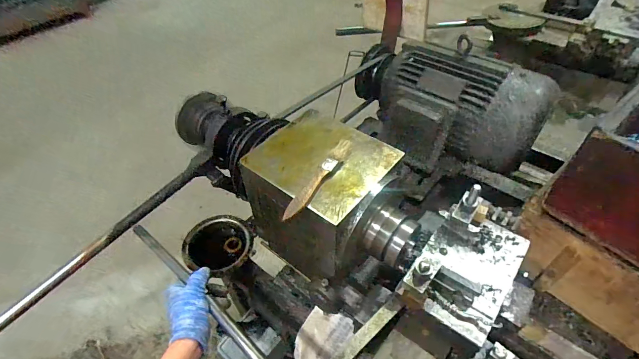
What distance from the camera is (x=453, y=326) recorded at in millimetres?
400

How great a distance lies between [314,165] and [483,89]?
356mm

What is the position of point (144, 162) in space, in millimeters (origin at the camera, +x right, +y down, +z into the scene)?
(-569, -56, 1093)

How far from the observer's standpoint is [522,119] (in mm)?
562

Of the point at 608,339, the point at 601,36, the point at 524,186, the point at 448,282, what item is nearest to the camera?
the point at 448,282

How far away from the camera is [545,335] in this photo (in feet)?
1.538

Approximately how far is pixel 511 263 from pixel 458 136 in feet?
0.872

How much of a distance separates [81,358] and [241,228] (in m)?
0.973

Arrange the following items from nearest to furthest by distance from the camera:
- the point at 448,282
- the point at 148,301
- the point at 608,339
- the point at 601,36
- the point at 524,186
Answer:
the point at 448,282
the point at 608,339
the point at 524,186
the point at 601,36
the point at 148,301

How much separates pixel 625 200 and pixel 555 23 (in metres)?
0.898

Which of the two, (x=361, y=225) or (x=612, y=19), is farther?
(x=612, y=19)

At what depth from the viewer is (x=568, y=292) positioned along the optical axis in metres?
0.582

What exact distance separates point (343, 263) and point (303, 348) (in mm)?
213

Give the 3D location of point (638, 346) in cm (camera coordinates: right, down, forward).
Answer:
(50.3, 26.2, 53.4)

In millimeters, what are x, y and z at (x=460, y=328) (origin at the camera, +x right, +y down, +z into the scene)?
(166, 175, 396)

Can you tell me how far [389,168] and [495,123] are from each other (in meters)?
0.272

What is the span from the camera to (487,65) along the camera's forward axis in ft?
2.055

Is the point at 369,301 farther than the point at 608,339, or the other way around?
the point at 608,339

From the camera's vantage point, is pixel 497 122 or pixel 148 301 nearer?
pixel 497 122

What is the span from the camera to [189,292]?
46.9 cm

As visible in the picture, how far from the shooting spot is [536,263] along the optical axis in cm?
59.6

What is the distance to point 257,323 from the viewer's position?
65.5 cm

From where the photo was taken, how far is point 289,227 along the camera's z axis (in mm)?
484
